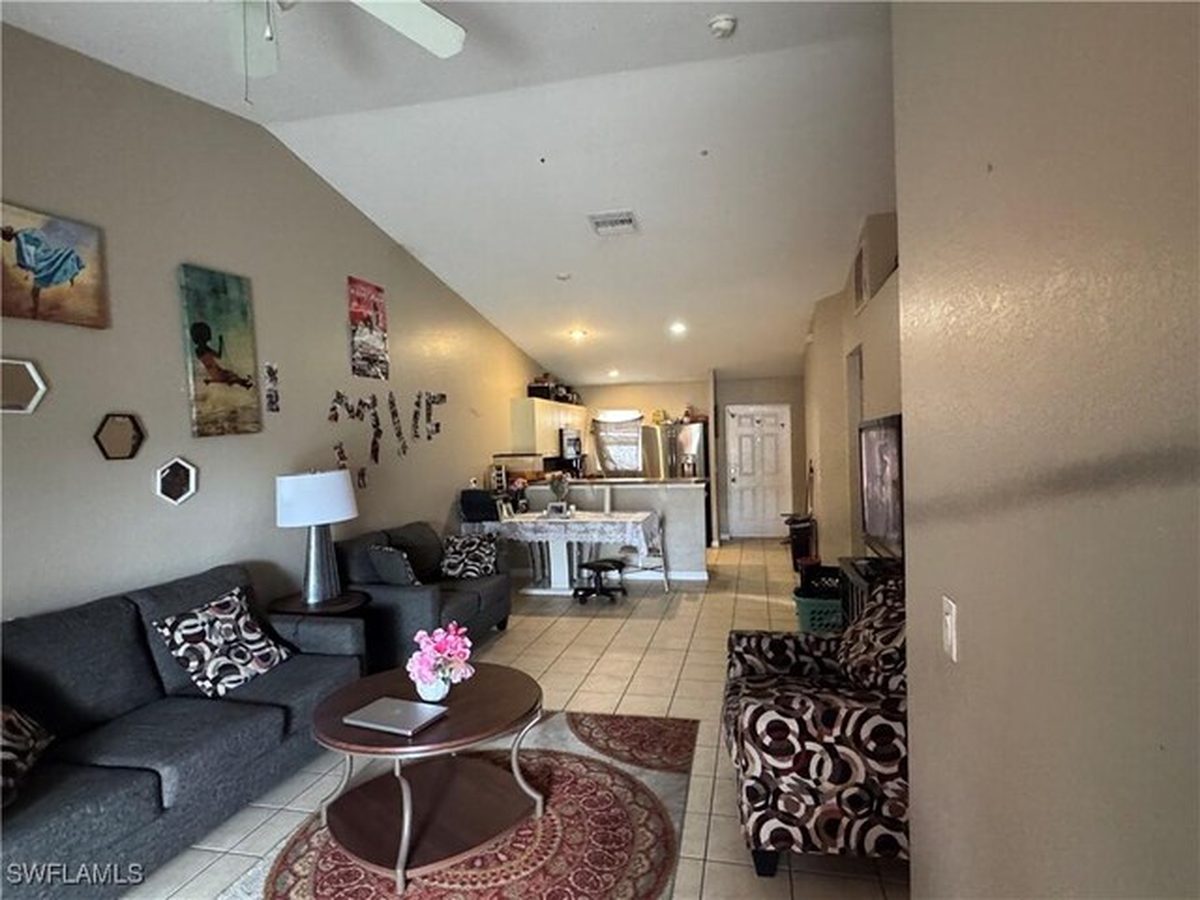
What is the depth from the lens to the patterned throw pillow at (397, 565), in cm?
410.9
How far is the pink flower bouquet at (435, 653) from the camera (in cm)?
239.3
